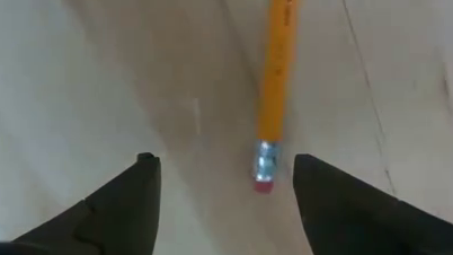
Q1. Current distance from fingertips to the orange pencil (centimeters)? Round it.
A1. 4 centimetres

